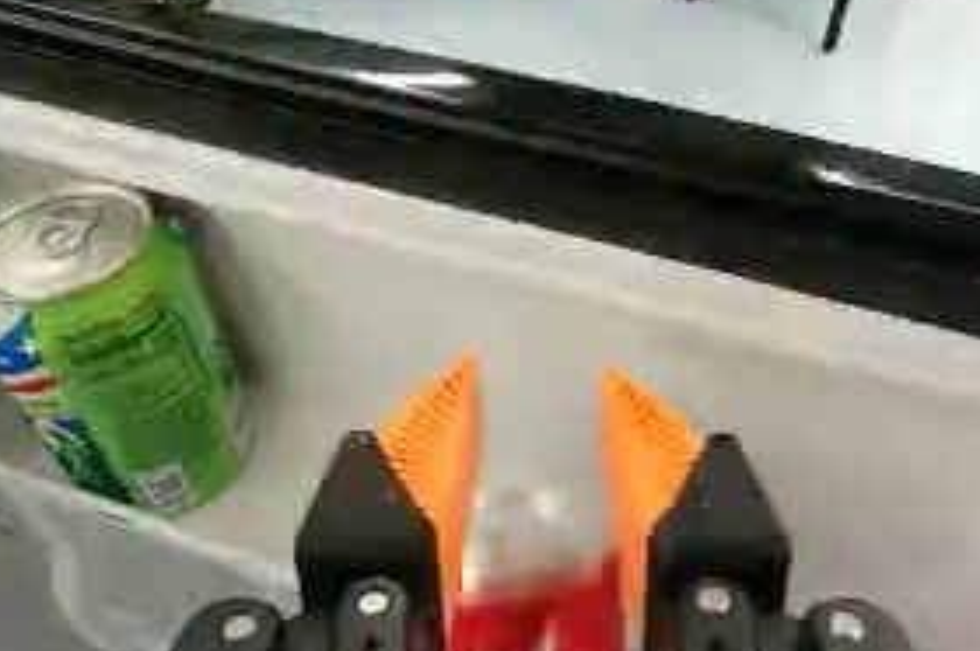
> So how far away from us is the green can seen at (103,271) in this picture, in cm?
25.0
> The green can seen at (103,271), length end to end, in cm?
11.6
